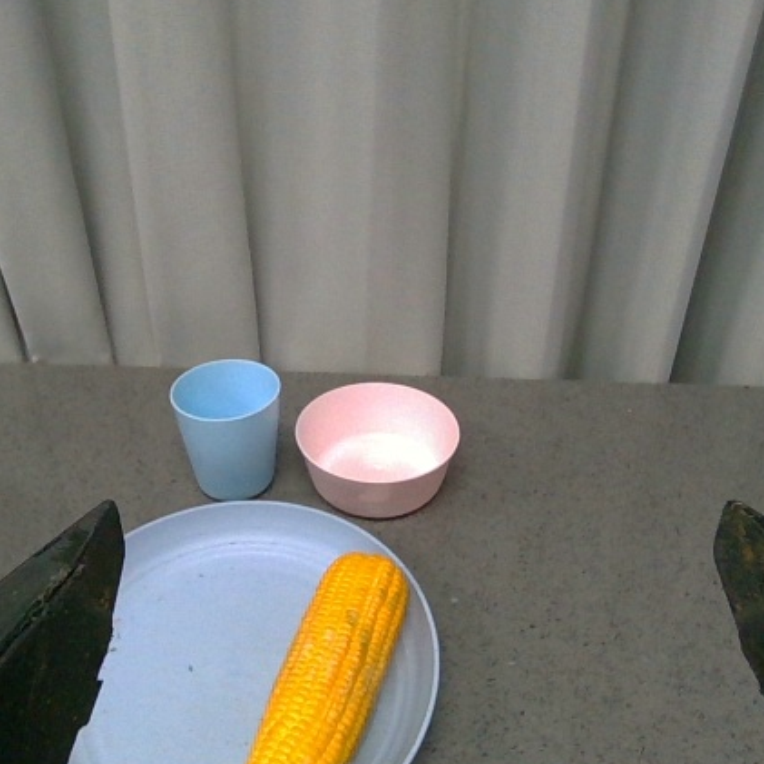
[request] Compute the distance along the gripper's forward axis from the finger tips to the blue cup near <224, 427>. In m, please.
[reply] 0.319 m in the pointing direction.
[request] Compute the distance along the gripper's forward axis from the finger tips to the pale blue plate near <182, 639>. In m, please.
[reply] 0.207 m in the pointing direction.
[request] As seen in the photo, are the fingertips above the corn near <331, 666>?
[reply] Yes.
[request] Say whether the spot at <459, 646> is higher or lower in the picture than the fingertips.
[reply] In the picture, the spot at <459, 646> appears lower than the fingertips.
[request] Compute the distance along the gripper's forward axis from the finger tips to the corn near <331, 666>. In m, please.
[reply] 0.154 m in the pointing direction.
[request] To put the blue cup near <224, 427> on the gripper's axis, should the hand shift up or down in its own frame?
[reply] Move down.
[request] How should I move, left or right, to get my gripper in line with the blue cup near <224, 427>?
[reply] Left, as far as I can tell.
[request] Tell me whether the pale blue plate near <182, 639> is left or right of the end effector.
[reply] Pretty sure it's left.
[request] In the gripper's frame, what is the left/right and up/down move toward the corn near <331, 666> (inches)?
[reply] It's 0.6 in to the left and 9.4 in down in the gripper's frame.
